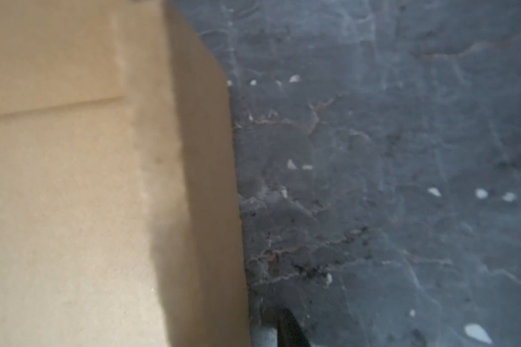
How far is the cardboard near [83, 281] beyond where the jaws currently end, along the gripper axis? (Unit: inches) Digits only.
0.7
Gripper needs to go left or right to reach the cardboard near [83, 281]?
left
